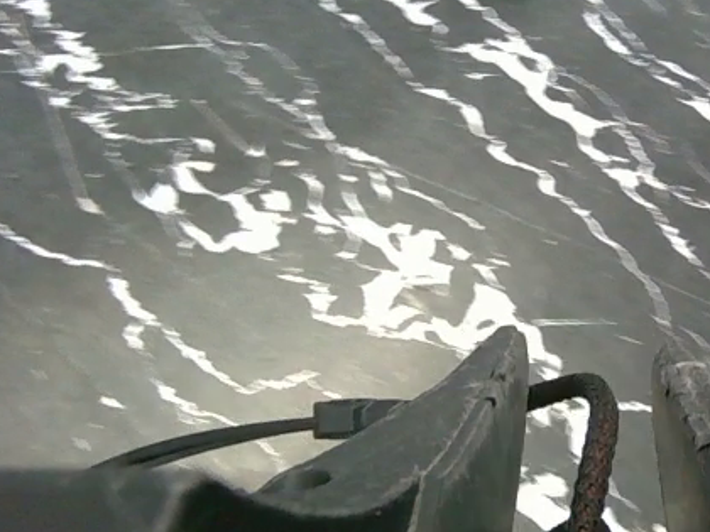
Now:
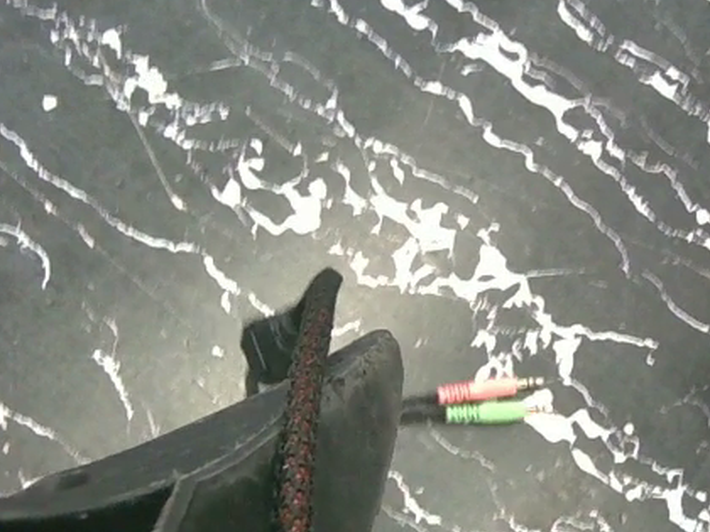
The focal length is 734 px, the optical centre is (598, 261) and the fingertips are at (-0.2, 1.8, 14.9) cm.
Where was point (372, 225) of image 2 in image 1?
[343, 249]
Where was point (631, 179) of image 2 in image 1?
[671, 215]
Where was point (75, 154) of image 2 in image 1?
out of view
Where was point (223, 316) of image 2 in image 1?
[129, 354]
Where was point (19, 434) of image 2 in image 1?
out of view
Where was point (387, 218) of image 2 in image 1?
[365, 242]
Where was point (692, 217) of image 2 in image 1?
out of view
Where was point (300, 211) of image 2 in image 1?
[249, 227]
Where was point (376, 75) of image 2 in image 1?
[364, 72]
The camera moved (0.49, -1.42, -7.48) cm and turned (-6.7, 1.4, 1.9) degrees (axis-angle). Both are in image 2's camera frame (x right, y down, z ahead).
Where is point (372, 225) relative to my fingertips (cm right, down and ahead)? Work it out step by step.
Match in image 1: (343, 249)
Lens distortion: small
Without the rotation = (343, 249) rotated by (6.7, -1.4, -1.9) degrees = (319, 171)
Shift in y = 171 - 225 = -54 px
Pixels from centre = 171 - 261 = -90 px
Depth = (focal length * move down - pixels from centre * move ahead) / shift = (734 * (-1.42) - (-90) * (-7.48)) / (-54) = (-1042.28 - 673.2) / (-54) = -1715.48 / (-54) = 31.8 cm
Right of the camera = (x - centre x) * depth / focal length = (372 - 598) * 31.8 / 734 = -9.8 cm
Down from the camera = (y - centre y) * depth / focal length = (225 - 261) * 31.8 / 734 = -1.6 cm
From the fingertips = (right, down, depth) - fingertips = (-9.8, -1.6, 31.8) - (-0.2, 1.8, 14.9) = (-9.6, -3.4, 16.9) cm
Would the fingertips close on that exact spot? no
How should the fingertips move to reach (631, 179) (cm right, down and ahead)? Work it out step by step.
Match in image 1: (671, 215)
Lens distortion: small
Without the rotation = (671, 215) rotated by (6.7, -1.4, -1.9) degrees = (651, 126)
Shift in y = 126 - 179 = -53 px
Pixels from centre = 126 - 261 = -135 px
Depth = (focal length * move down - pixels from centre * move ahead) / shift = (734 * (-1.42) - (-135) * (-7.48)) / (-53) = (-1042.28 - 1009.8) / (-53) = -2052.08 / (-53) = 38.7 cm
Right of the camera = (x - centre x) * depth / focal length = (631 - 598) * 38.7 / 734 = 1.7 cm
Down from the camera = (y - centre y) * depth / focal length = (179 - 261) * 38.7 / 734 = -4.3 cm
From the fingertips = (right, down, depth) - fingertips = (1.7, -4.3, 38.7) - (-0.2, 1.8, 14.9) = (1.9, -6.1, 23.8) cm
Would the fingertips close on that exact spot? no
